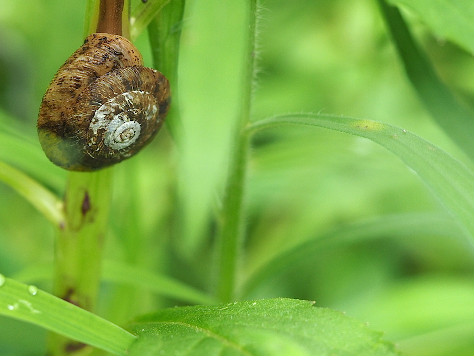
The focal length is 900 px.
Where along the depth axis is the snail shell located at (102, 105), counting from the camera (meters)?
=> ~0.118 m.
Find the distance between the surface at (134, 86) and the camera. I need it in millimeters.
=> ~119 mm.
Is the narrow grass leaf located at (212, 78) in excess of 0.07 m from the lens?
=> Yes.
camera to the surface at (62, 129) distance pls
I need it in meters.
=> ~0.118 m.
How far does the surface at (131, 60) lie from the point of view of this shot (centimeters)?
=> ~11.8 cm.
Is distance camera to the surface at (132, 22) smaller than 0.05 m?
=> No.
